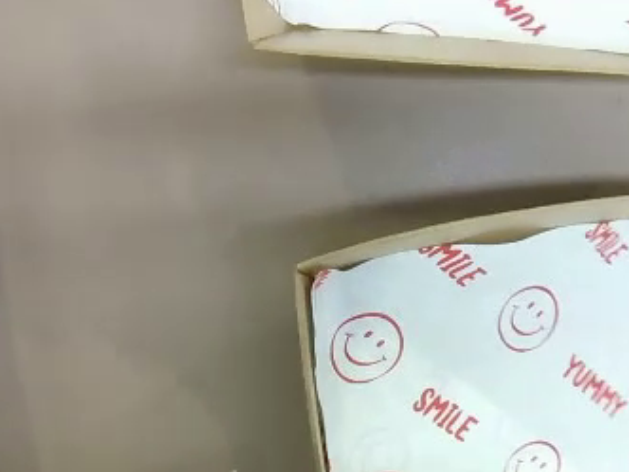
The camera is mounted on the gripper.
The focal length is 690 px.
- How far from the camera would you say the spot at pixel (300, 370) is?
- The camera is 7.1 in from the spot at pixel (300, 370).
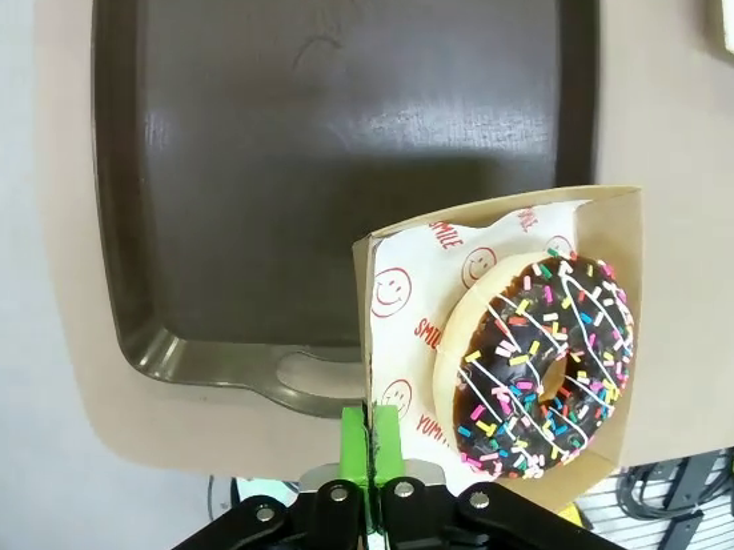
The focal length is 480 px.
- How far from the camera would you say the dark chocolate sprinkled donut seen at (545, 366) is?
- The camera is 6.3 in from the dark chocolate sprinkled donut seen at (545, 366).
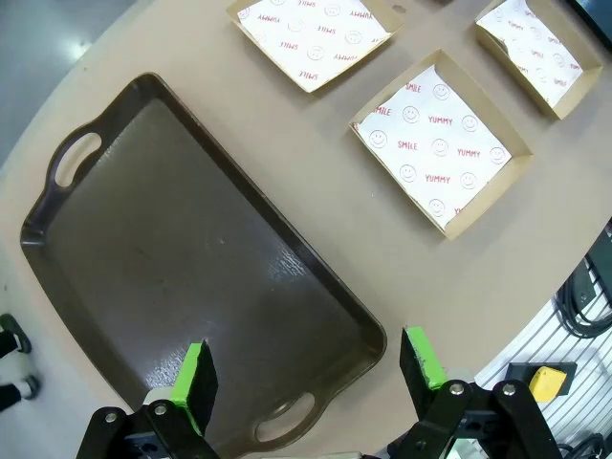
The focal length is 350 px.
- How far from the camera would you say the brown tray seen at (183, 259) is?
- The camera is 13.5 in from the brown tray seen at (183, 259).
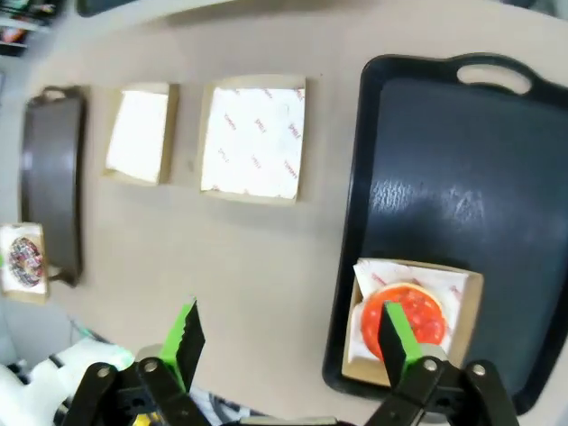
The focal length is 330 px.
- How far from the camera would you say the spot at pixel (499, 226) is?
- The camera is 11.6 in from the spot at pixel (499, 226).
